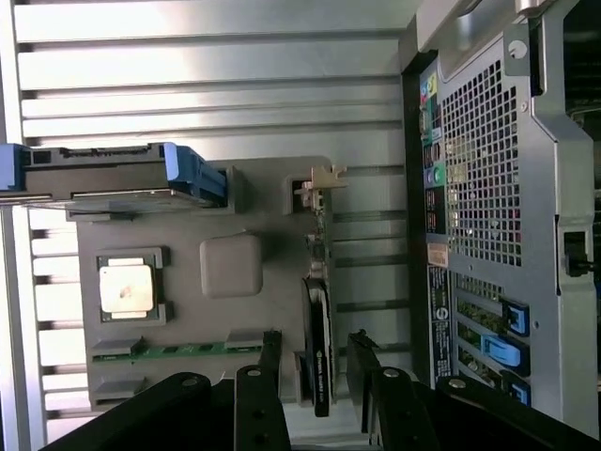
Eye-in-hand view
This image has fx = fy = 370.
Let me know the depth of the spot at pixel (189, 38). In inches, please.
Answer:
12.5 inches from the camera.
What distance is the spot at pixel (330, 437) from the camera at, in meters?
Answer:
It's 0.332 meters away.
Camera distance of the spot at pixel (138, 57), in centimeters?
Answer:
The spot at pixel (138, 57) sits about 31.8 centimeters away.
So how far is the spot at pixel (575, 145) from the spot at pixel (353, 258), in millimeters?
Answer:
About 195 millimeters apart.
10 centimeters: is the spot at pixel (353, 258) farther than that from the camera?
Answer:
yes
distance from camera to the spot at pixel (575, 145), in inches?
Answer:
It's roughly 6.2 inches from the lens.
